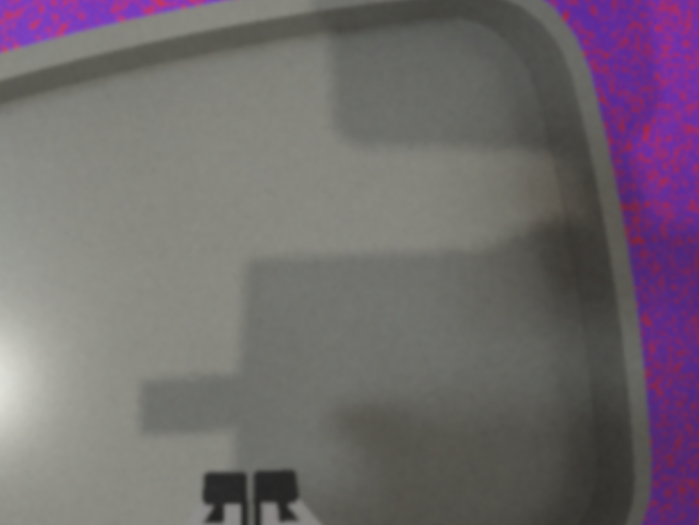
**Question:** For this image, determine the depth of the tray located at (212,314).
**Answer:** 14.5cm.

**Question:** What is the distance between the camera and the spot at pixel (78,289)?
**Answer:** 13.8cm.

**Question:** What distance separates the spot at pixel (584,198) from the camera?
**Answer:** 15.6cm.

